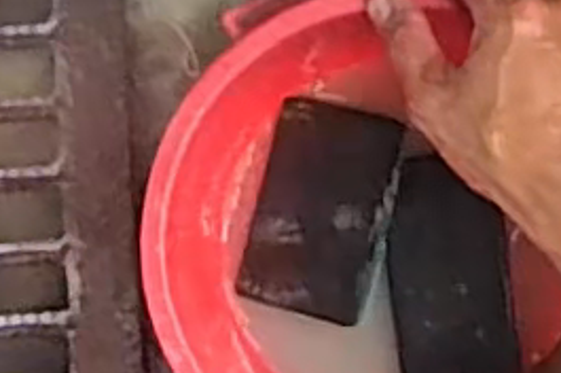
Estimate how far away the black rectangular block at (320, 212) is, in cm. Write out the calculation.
Edge pixels: (349, 106), (295, 314)
Actual size ≈ 12.1 cm
Size in pixels = sqrt((349 - 295)^2 + (314 - 106)^2) = 215 px
Focal length ≈ 1200 px
Depth = focal length * actual size / size in pixels = 1200 * 12.1 / 215 = 67.5 cm
